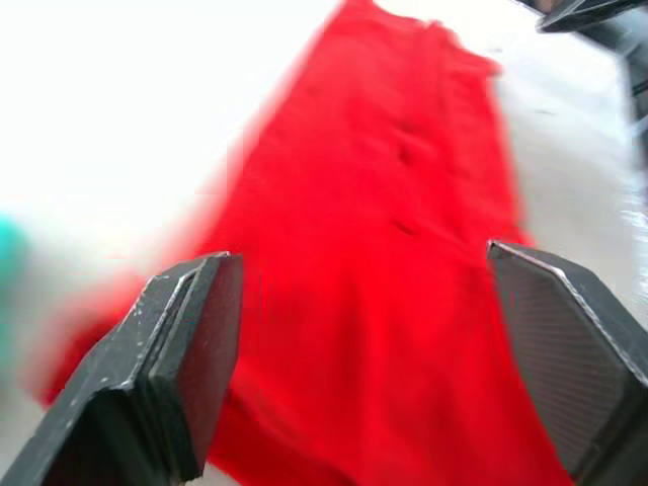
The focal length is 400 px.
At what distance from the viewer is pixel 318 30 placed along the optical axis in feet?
1.214

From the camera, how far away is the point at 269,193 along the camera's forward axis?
214 mm

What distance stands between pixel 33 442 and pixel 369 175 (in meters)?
0.219

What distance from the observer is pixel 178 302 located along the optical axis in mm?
66

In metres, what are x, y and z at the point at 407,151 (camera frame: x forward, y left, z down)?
(0.274, -0.057, -0.062)

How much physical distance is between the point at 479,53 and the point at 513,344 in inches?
17.21

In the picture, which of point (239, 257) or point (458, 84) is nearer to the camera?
point (239, 257)

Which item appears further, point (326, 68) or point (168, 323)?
point (326, 68)

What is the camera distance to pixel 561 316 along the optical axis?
6.8cm

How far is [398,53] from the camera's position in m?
0.362

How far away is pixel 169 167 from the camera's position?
22.2cm

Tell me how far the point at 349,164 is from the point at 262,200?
67 mm

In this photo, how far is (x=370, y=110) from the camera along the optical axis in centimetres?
29.3

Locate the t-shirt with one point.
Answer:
[395, 263]

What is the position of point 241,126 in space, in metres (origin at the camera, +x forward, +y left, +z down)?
(0.258, 0.054, -0.075)

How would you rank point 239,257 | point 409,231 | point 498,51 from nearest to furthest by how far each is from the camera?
point 239,257 → point 409,231 → point 498,51

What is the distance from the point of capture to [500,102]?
0.373 meters

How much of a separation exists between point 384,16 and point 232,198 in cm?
29.7
